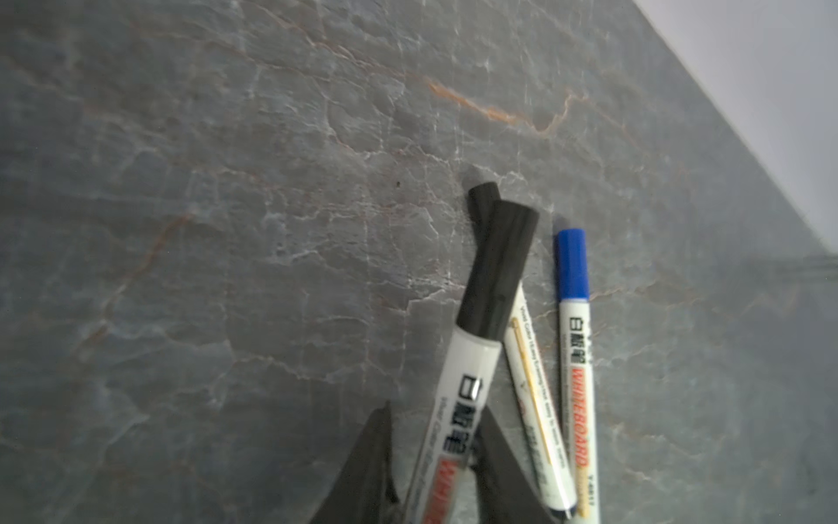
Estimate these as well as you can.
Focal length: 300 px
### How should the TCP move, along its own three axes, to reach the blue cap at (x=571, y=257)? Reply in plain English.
7.7 cm to the right, 2.0 cm up and 7.3 cm forward, relative to the hand.

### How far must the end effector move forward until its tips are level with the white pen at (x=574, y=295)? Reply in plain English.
Close to 6.1 cm.

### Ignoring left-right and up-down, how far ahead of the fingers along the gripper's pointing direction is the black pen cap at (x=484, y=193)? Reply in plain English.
6.5 cm forward.

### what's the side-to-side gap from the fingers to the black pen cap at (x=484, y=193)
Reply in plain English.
Looks like 2.8 cm to the right.

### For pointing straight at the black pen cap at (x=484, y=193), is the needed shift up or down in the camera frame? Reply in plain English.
Needs to go up.

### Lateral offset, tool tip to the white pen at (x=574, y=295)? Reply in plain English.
7.6 cm to the right, more or less.

